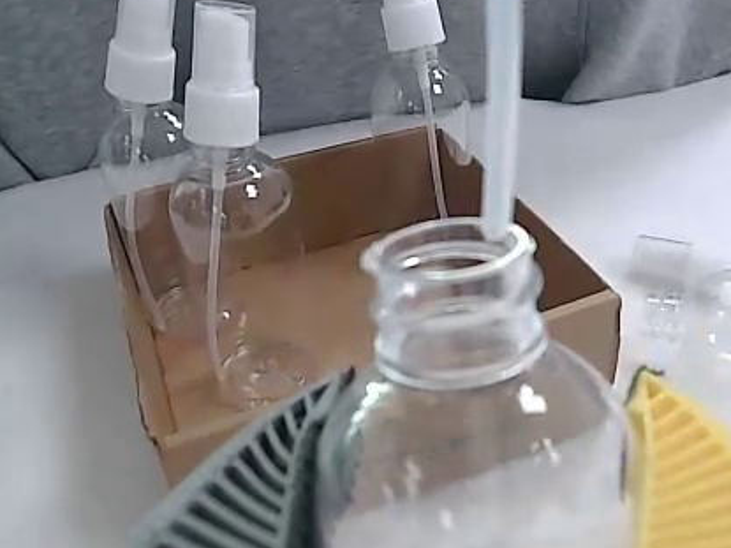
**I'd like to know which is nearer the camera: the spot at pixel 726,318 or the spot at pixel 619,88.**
The spot at pixel 726,318

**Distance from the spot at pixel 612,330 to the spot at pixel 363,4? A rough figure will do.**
27 centimeters

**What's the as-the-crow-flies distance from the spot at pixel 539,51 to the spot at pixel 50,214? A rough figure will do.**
33 centimeters

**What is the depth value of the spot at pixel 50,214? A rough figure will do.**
51 centimeters

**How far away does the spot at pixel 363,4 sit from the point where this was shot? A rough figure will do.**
47 centimeters

